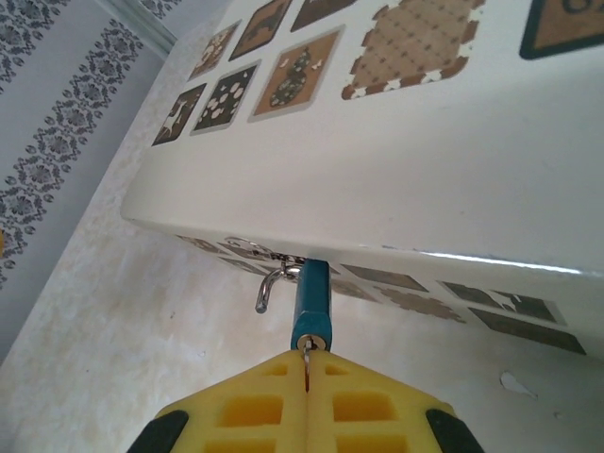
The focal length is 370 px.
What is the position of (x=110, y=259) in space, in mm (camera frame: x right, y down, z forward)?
(-217, 32, 418)

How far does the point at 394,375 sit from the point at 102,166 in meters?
0.687

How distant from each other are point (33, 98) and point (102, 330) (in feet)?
1.579

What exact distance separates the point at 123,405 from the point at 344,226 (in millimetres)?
262

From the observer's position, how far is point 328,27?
0.139 meters

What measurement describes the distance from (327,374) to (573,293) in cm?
5.0

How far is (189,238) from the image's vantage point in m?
0.173

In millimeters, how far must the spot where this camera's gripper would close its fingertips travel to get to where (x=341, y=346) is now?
86

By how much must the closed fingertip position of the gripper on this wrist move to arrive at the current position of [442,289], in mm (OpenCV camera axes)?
(36, -20, 4)

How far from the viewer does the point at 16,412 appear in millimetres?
393

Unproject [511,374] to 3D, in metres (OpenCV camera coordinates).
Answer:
(0.072, 0.049, 0.126)

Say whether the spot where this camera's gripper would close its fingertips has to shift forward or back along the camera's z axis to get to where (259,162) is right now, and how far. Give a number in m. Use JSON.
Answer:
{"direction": "forward", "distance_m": 0.036}

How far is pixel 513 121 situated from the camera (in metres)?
0.073

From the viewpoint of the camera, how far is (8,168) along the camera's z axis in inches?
22.76

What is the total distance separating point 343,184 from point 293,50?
0.082m

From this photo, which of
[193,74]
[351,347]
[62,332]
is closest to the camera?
[351,347]

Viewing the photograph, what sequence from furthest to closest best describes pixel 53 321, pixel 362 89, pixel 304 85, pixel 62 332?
pixel 53 321
pixel 62 332
pixel 304 85
pixel 362 89

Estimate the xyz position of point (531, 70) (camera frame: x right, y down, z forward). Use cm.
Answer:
(4.7, -3.3, 7.5)

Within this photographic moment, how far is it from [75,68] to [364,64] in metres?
0.732

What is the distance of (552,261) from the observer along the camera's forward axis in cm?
5.9

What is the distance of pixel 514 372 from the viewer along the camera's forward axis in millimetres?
126

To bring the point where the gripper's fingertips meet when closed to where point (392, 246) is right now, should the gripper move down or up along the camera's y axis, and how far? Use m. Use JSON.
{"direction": "up", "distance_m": 0.032}

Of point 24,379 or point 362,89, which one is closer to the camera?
point 362,89

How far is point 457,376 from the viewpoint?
13.7 centimetres

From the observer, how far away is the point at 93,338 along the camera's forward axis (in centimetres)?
35.4

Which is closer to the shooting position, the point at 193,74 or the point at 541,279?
the point at 541,279
